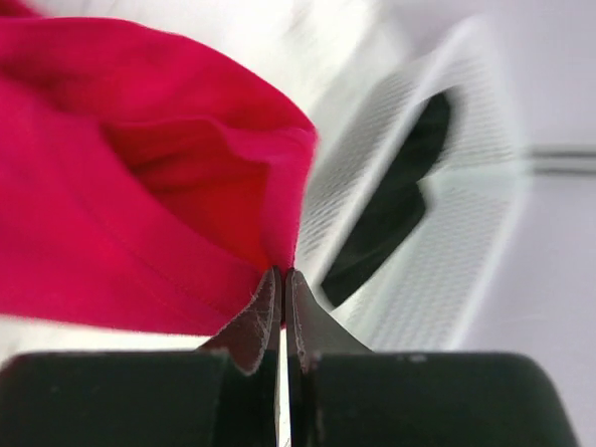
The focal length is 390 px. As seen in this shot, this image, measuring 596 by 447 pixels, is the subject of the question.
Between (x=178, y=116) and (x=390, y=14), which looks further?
(x=390, y=14)

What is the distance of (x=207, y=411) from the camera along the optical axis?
0.031m

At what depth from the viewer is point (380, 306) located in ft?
1.656

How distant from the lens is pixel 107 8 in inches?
10.61

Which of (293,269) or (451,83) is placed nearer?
(293,269)

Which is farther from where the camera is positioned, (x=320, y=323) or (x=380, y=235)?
(x=380, y=235)

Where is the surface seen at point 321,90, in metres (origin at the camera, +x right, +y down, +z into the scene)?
(0.023, -0.136, 0.402)

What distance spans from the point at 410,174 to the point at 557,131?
0.274 meters

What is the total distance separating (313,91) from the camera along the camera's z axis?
396 millimetres

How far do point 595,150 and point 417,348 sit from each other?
30.9cm

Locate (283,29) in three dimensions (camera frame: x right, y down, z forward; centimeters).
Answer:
(-1.3, -18.0, 36.4)

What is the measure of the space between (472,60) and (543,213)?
0.215 m

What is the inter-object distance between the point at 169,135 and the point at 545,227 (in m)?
0.456

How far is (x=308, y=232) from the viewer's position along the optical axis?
1.134 feet

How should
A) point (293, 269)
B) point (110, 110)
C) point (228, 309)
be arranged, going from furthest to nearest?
point (110, 110), point (228, 309), point (293, 269)

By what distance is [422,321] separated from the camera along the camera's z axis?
1.569 ft

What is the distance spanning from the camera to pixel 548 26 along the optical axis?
36.7cm

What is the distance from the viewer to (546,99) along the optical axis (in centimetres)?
43.9

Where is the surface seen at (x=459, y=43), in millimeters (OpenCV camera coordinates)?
(157, -175, 383)

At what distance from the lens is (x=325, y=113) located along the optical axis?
41.0 cm

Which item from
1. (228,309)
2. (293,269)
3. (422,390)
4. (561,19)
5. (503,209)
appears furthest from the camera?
(503,209)

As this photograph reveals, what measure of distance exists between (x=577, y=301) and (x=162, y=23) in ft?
1.562

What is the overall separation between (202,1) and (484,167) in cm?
39.6
